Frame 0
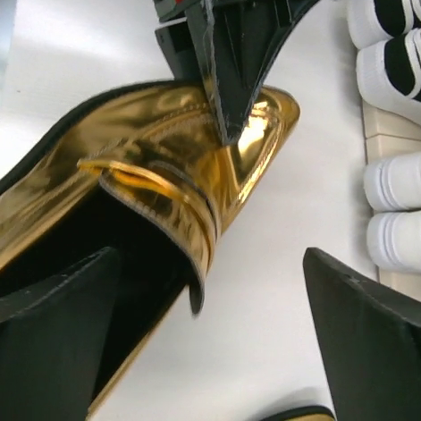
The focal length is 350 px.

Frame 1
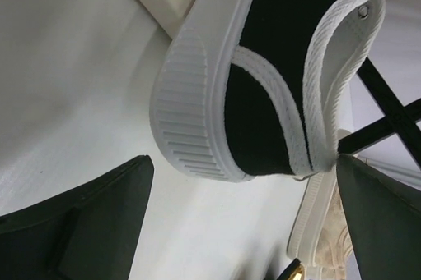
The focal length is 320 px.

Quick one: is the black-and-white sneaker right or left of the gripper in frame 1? right
